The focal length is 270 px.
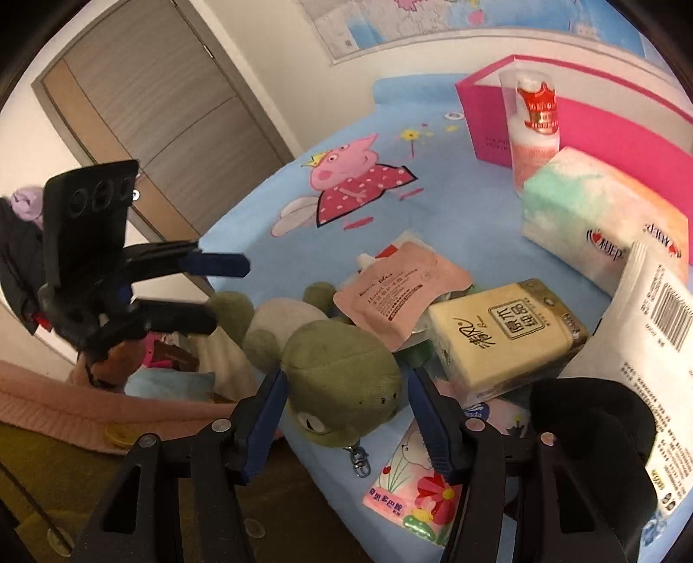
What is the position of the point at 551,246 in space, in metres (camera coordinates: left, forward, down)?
(-0.138, 0.140, -0.040)

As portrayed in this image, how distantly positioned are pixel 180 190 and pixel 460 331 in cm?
149.0

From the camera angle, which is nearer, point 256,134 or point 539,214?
point 539,214

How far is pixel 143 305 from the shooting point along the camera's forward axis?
113mm

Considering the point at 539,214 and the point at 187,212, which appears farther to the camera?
the point at 187,212

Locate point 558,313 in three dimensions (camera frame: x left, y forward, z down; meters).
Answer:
(-0.104, 0.102, 0.004)

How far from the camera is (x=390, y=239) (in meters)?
0.221

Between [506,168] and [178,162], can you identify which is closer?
[506,168]

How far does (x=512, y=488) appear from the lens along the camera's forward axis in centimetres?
8.8

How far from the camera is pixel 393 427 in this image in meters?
0.139

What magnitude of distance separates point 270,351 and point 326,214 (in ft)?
0.634

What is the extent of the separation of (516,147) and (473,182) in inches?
2.86

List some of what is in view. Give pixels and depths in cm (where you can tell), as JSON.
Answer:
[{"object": "white bag", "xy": [654, 329]}, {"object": "wooden door", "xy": [152, 100]}, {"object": "large tissue pack", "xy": [602, 217]}, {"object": "flowered tissue pack", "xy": [416, 494], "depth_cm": 9.2}, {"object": "yellow tissue pack", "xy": [507, 338], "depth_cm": 10.1}, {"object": "pink pouch", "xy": [403, 290], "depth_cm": 15.2}]

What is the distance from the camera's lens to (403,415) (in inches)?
5.53

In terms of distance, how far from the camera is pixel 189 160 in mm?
1033

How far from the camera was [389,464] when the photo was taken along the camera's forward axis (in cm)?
10.7

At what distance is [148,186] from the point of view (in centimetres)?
97.7

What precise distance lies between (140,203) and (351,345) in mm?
1508
